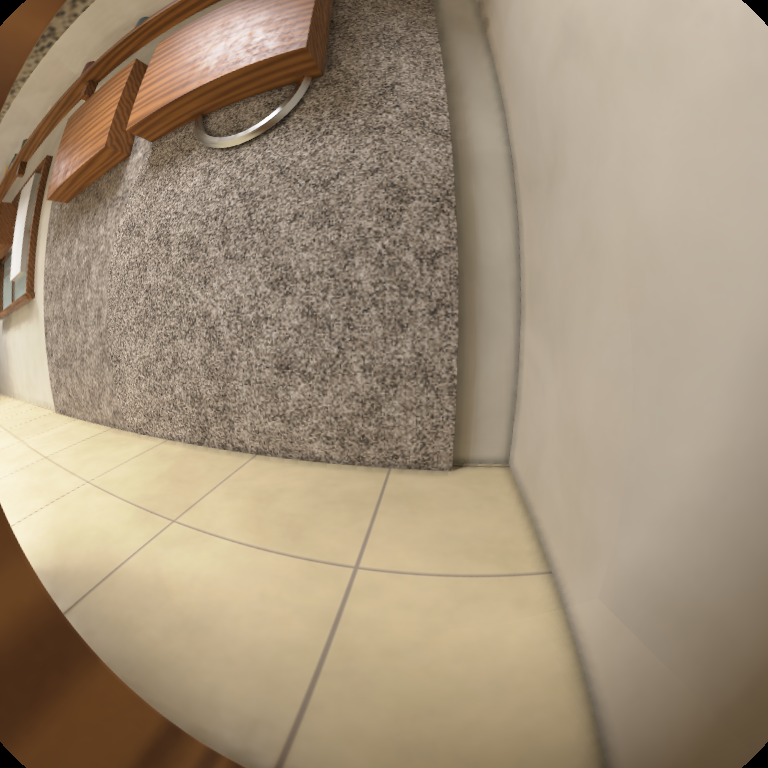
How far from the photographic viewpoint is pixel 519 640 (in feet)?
1.174

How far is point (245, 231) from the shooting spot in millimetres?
920

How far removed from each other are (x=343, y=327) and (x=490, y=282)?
46.9cm

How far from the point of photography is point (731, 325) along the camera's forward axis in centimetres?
14.6

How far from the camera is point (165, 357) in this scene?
1.081 meters

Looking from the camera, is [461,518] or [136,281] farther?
[136,281]

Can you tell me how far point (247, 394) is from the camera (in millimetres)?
1042

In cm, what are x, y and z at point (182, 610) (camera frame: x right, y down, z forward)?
(-36.6, 41.2, 38.8)

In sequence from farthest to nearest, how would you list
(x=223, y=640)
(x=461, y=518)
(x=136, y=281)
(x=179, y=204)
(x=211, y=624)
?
(x=136, y=281), (x=179, y=204), (x=461, y=518), (x=211, y=624), (x=223, y=640)

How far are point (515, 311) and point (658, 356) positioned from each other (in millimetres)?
669

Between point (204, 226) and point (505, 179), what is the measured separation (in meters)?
1.060

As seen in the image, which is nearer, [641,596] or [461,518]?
[641,596]

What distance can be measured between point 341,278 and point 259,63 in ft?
2.879

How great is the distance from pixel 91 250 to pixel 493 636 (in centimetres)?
218.2

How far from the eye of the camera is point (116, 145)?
81.3cm

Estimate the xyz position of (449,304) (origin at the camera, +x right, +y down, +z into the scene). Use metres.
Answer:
(0.187, -0.227, 0.871)

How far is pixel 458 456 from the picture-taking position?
1023 mm

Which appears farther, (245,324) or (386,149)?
(245,324)

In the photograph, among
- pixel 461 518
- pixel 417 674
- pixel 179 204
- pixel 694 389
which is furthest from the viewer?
pixel 179 204

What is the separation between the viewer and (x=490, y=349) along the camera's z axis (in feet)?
3.066

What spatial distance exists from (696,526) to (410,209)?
0.946m

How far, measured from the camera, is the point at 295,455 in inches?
41.66

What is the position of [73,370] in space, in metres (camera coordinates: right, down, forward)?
(-1.877, -0.082, 1.255)
